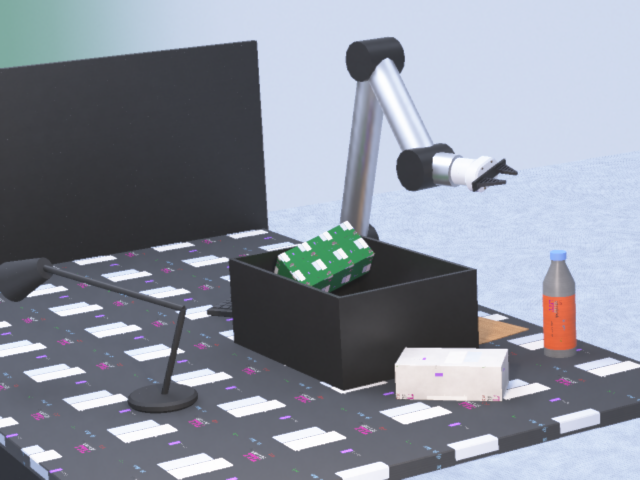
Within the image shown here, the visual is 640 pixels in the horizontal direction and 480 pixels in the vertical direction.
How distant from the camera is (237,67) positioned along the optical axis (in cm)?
422.9

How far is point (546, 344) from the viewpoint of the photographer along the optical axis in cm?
314.7

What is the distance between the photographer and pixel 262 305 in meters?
3.217

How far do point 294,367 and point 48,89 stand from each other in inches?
46.74

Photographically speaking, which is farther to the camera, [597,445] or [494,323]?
[597,445]

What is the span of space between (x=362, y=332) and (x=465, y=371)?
0.209 metres

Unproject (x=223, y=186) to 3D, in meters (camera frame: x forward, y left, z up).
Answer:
(4.266, 0.242, 0.134)

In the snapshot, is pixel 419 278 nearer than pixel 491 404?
No

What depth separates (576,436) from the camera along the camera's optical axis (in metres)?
4.903

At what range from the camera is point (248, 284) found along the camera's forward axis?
3252 mm

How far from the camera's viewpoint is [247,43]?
13.883ft

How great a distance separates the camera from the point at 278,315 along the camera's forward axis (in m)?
3.170

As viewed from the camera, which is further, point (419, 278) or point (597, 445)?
point (597, 445)

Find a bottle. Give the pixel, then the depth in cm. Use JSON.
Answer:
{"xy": [559, 308], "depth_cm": 311.5}

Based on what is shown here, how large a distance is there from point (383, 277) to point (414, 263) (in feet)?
0.398

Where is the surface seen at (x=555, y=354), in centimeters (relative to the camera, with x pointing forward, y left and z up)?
(313.7, -43.4, -21.1)

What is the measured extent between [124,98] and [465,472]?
142.8 cm

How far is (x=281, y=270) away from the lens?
326.2cm
